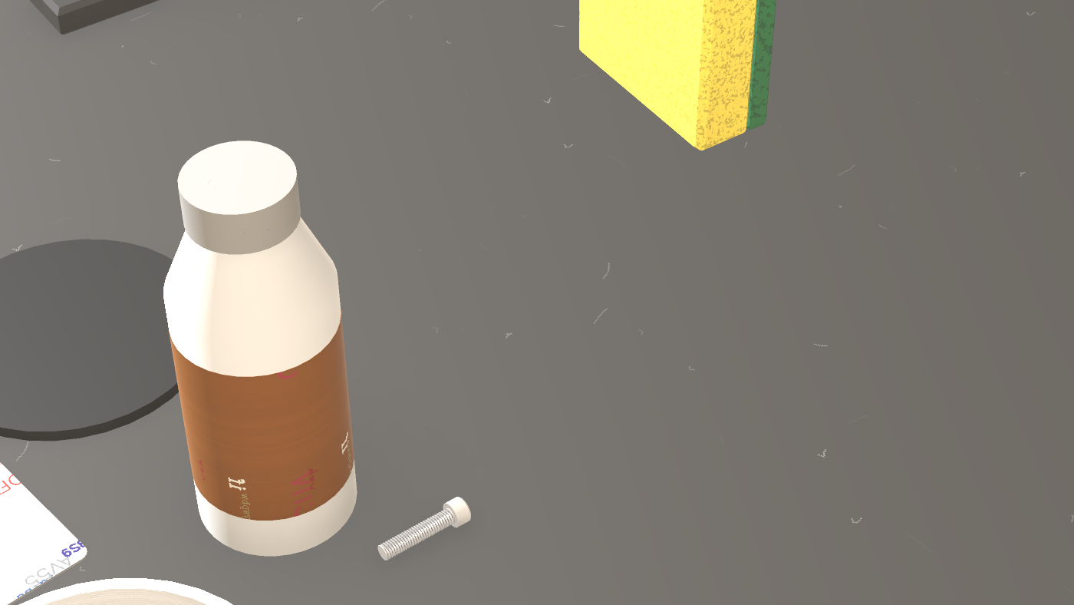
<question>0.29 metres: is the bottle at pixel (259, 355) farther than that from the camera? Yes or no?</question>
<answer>Yes.</answer>
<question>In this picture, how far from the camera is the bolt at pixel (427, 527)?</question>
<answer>0.591 metres.</answer>
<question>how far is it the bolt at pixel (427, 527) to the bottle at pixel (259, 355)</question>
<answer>0.082 metres.</answer>
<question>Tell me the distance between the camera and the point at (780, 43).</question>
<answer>0.777 metres.</answer>
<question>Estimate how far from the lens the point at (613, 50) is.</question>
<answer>0.604 metres.</answer>
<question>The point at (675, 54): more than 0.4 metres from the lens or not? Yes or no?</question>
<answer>Yes.</answer>
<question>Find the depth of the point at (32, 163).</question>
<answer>0.725 metres.</answer>
